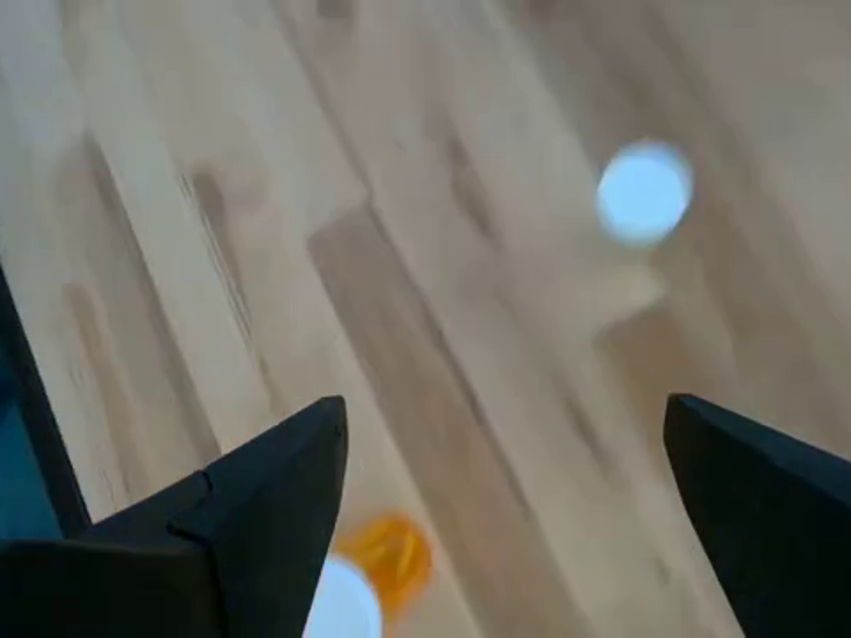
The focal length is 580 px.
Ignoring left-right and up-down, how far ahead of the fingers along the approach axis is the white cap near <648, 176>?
8.2 cm or so.
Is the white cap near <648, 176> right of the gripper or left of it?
Confirmed: right.
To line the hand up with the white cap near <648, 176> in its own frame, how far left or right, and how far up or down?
You'd move 4.6 cm right and 3.5 cm up.
